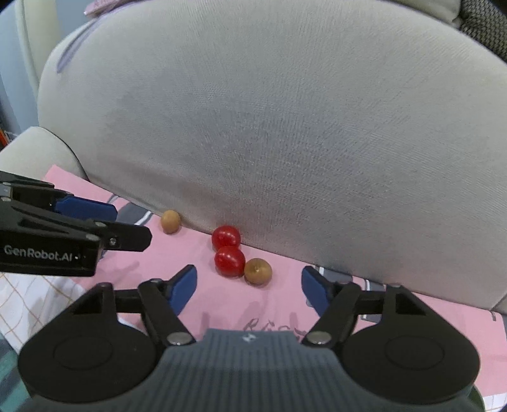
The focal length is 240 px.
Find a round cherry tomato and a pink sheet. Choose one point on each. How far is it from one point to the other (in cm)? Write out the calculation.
Round cherry tomato: pixel (229, 259), depth ≈ 22.9 cm
Pink sheet: pixel (222, 304), depth ≈ 21.3 cm
Offset across the image ≈ 4.1 cm
Depth offset = 22.9 − 21.3 = 1.6 cm
Total distance = √(offset across the image² + depth offset²) = √(4.1² + 1.6²) = 4.4 cm
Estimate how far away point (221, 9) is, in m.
0.172
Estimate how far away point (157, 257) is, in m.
0.254
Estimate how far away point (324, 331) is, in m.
0.061
